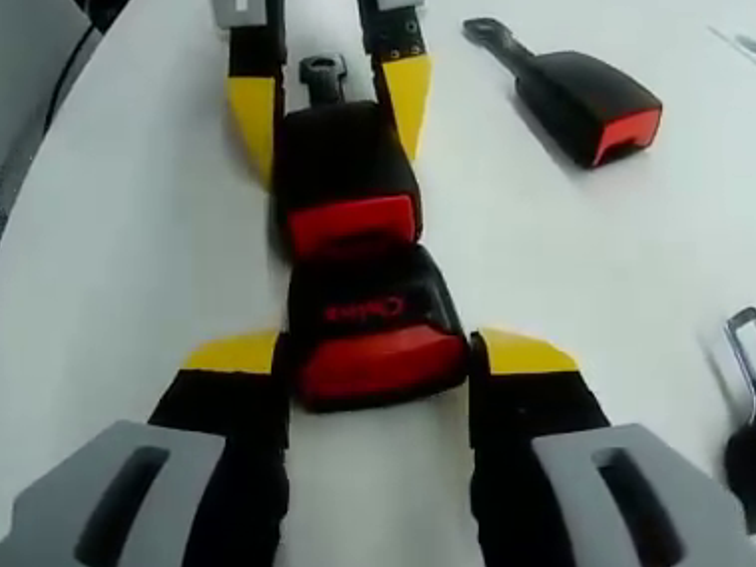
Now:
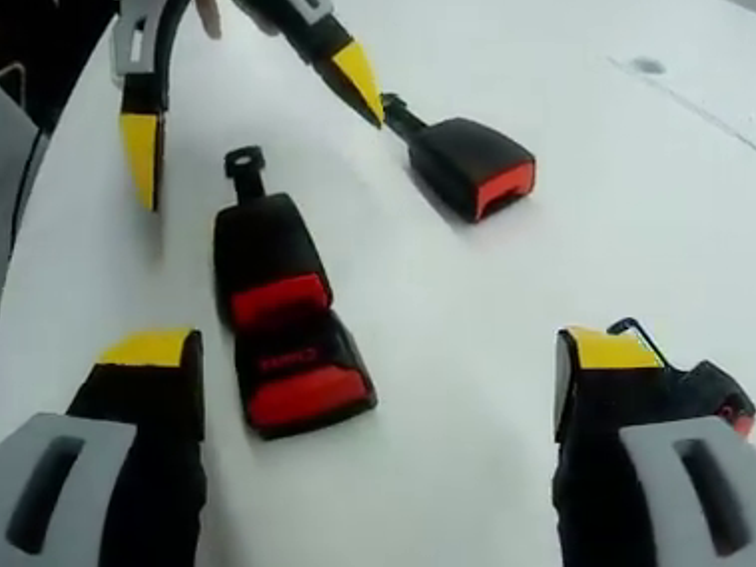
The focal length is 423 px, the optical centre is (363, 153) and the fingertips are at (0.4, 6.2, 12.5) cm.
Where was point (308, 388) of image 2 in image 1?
[388, 352]
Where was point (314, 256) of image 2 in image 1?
[407, 175]
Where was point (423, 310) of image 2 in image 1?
[529, 263]
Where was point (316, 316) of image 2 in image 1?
[401, 250]
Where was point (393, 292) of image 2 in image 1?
[495, 234]
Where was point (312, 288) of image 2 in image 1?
[398, 213]
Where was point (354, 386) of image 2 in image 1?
[451, 354]
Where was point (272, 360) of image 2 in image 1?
[341, 308]
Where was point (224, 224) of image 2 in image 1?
[289, 131]
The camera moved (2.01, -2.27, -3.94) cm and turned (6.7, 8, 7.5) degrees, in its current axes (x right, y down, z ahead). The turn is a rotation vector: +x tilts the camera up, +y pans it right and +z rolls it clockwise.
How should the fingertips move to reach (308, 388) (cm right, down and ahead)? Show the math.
Same point in image 1: (388, 352)
Lens distortion: too large to triangulate
Depth by eye ≈ 13.8 cm
Right of the camera ≈ -2.0 cm
Down from the camera ≈ 8.7 cm
From the fingertips = (right, down, depth) − fingertips = (-2.0, 8.7, 13.8) − (0.4, 6.2, 12.5) = (-2.4, 2.5, 1.3) cm
Is that point where the fingertips would close? no
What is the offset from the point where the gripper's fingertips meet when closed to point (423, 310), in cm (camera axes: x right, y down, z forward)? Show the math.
Same point in image 1: (529, 263)
Lens distortion: too large to triangulate
Depth by eye ≈ 19.4 cm
Right of the camera ≈ 2.9 cm
Down from the camera ≈ 7.7 cm
From the fingertips = (right, down, depth) − fingertips = (2.9, 7.7, 19.4) − (0.4, 6.2, 12.5) = (2.5, 1.5, 6.9) cm
Is that point where the fingertips would close? no
